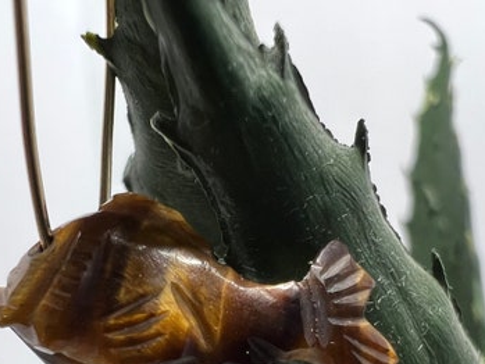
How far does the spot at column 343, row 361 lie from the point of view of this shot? approx. 0.134 meters
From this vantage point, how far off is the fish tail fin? approx. 0.133 meters
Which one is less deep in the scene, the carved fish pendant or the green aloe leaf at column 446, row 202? the carved fish pendant
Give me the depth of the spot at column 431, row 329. approx. 0.156 meters
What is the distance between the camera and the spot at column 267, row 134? approx. 0.139 meters
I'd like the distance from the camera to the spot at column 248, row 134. approx. 0.138 meters
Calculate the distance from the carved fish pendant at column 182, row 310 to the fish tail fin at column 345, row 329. approx. 0.015 meters
